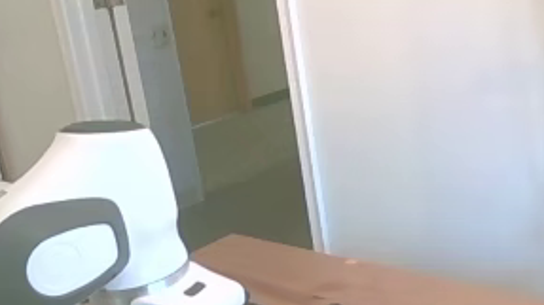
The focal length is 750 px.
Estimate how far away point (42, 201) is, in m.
0.54
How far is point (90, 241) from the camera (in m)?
0.55
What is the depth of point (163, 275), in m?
0.61
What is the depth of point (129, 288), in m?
0.61
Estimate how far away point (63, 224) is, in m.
0.53
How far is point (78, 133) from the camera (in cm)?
57.9
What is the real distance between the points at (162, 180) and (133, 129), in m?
0.05
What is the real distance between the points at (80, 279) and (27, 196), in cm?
7.1
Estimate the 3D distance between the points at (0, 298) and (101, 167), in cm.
11.7
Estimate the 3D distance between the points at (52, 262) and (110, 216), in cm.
5.3
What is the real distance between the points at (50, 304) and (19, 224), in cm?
6.1
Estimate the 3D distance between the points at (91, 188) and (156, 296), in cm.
10.7
